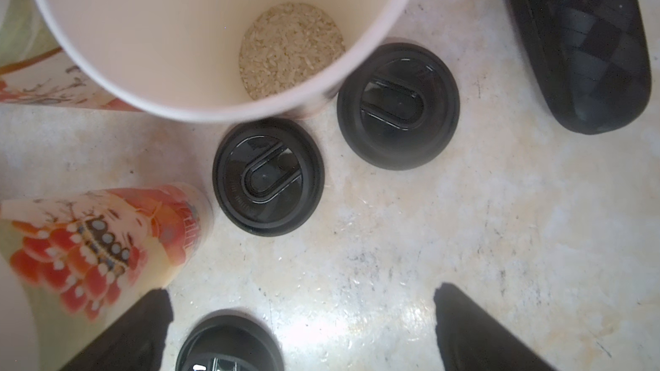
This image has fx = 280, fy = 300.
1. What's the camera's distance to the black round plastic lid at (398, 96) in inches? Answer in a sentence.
From the lens, the black round plastic lid at (398, 96) is about 8 inches away.
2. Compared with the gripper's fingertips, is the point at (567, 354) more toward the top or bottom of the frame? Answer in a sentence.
The point at (567, 354) is nearer the bottom of the frame than the gripper's fingertips.
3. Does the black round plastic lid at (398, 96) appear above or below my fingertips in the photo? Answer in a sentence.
In the photo, the black round plastic lid at (398, 96) is above the fingertips.
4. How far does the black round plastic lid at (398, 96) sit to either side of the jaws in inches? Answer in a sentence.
Laterally, the black round plastic lid at (398, 96) lies away from the gripper tips by 3 inches to the right.
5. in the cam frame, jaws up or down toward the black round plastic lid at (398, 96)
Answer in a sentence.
To aim directly at the black round plastic lid at (398, 96), the end effector must shift, in its own camera frame, up.
